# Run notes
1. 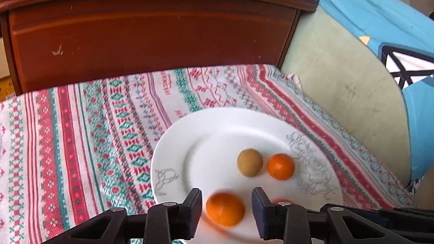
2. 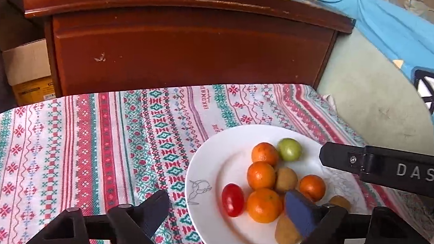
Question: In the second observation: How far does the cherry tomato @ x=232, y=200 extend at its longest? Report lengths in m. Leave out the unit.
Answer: 0.032

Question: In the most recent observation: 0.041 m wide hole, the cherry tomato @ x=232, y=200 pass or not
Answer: Yes.

